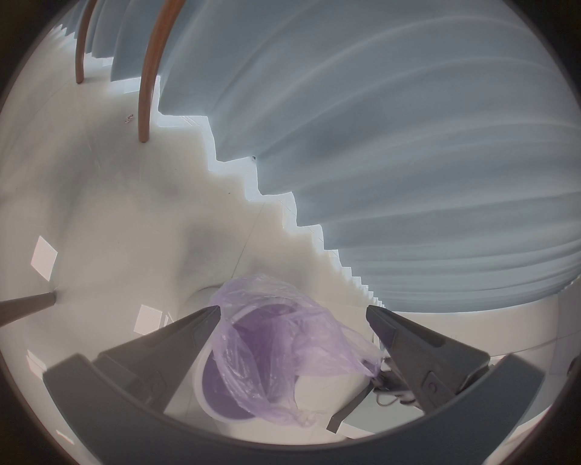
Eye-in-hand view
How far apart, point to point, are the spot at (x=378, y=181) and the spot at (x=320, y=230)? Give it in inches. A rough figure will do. 15 in.
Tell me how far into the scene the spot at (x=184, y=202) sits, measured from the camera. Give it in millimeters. 342 mm.
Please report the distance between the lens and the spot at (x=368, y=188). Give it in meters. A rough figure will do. 0.39 m.
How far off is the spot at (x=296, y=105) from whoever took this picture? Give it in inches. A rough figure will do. 10 in.
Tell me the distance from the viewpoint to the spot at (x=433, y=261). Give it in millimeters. 518 mm.
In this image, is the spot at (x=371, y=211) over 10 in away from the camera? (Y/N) Y.
